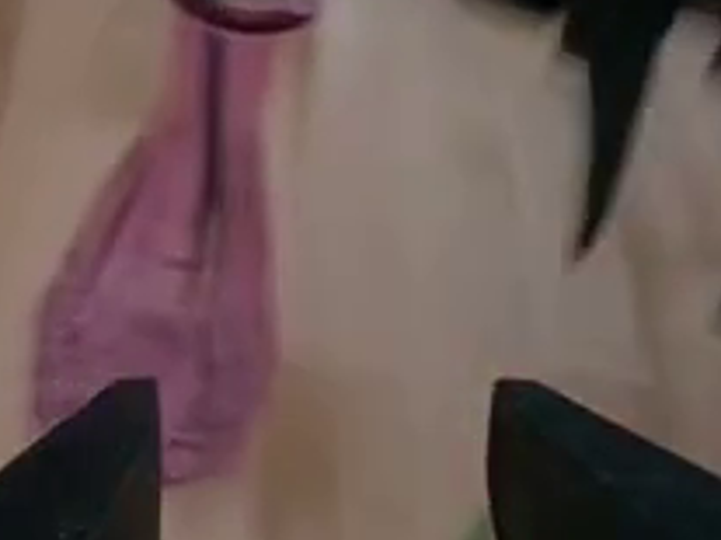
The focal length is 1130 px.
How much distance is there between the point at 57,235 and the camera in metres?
0.381

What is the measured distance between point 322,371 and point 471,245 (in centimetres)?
9.8

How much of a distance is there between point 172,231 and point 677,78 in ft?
1.216

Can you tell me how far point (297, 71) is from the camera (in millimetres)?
493

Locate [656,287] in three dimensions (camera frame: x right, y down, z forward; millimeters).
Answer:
(113, 7, 453)

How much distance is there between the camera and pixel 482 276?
428 mm

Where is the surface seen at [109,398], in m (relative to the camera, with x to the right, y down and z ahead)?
(-0.023, 0.011, 0.099)

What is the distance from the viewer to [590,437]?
95mm

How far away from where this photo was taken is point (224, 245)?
28.8 cm

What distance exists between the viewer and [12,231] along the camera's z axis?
37.5cm

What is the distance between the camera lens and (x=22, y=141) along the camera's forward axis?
41.1cm

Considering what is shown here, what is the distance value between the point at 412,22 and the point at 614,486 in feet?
1.602

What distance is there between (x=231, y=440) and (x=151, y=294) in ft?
0.192

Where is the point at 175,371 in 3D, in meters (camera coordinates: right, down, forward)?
(-0.051, 0.028, 0.305)

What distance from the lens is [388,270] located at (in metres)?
0.416

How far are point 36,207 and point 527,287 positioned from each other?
18.3 cm

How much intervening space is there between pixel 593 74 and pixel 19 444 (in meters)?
0.196

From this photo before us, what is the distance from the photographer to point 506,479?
4.02 inches

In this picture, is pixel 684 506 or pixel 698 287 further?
pixel 698 287
